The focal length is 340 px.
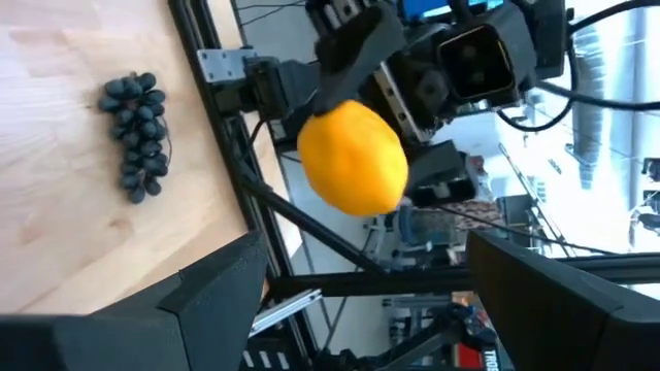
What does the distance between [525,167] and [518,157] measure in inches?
6.51

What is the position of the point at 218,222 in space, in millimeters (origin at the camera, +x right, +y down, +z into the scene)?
(-184, 53, 537)

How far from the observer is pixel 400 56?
227 mm

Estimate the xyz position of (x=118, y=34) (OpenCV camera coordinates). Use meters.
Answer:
(-0.264, -0.190, 0.407)

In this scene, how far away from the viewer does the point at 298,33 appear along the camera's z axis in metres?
3.22

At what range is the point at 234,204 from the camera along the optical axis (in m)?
0.58

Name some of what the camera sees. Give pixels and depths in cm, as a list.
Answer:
- lemon [354,156]: 16.3 cm

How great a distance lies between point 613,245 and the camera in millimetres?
3579

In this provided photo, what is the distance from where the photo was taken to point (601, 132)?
3758 millimetres

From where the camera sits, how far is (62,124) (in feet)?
1.10

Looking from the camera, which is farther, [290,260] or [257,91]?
[290,260]

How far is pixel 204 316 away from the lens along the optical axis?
0.226 ft

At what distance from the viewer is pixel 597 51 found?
3.40 meters

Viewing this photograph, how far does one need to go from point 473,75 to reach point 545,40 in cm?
7.0

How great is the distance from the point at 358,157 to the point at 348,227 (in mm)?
3767

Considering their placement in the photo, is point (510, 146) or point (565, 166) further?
point (510, 146)

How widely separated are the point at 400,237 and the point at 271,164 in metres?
4.08

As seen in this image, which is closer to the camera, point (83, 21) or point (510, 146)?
point (83, 21)
